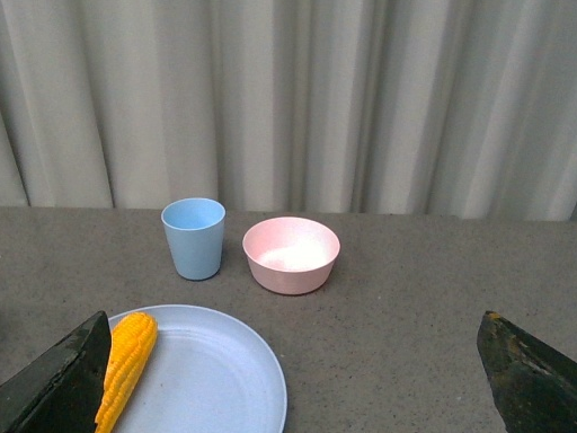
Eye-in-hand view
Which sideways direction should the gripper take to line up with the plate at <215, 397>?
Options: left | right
left

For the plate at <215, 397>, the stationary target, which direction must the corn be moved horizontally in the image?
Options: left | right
right

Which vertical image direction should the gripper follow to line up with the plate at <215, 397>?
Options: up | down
down

